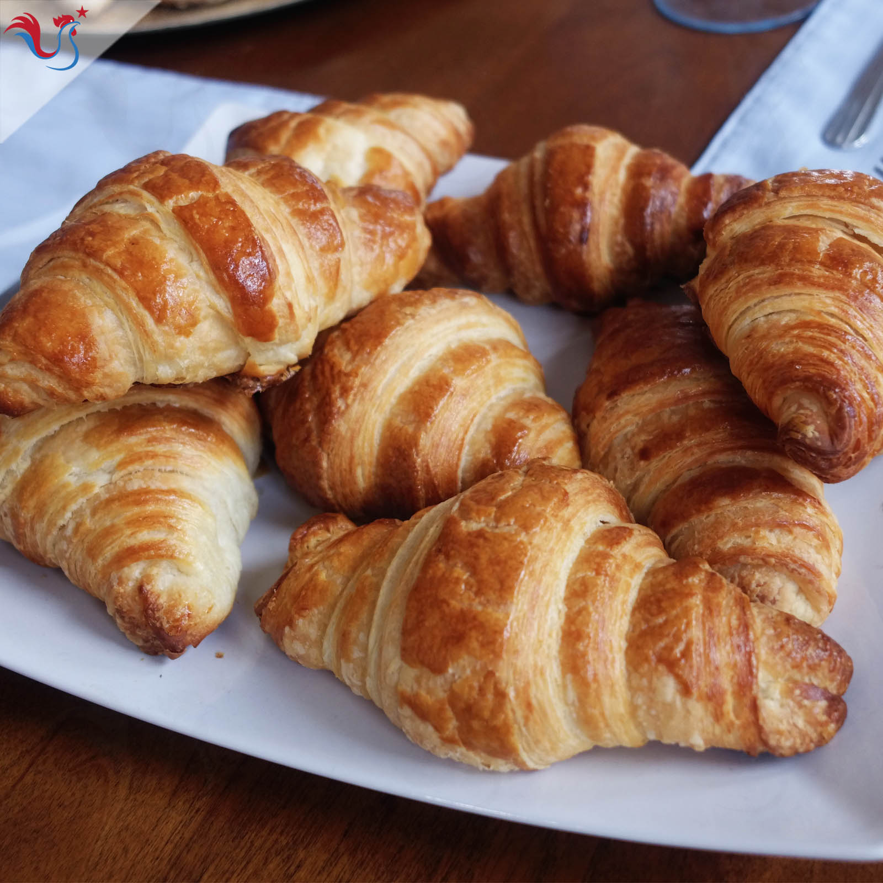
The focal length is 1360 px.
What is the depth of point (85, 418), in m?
0.375
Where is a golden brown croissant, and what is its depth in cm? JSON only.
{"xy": [547, 631], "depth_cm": 31.8}
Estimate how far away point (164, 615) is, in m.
0.346
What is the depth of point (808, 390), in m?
0.340
